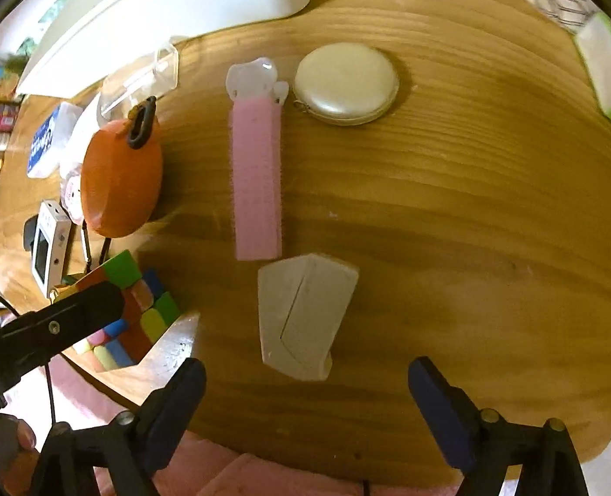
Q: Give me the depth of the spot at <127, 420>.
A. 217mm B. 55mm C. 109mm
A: B
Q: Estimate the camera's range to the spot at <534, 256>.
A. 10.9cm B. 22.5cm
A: A
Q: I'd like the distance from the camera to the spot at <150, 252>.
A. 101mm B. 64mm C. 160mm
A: C
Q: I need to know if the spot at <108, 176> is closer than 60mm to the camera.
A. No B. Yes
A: A
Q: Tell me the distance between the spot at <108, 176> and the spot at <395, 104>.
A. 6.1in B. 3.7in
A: A
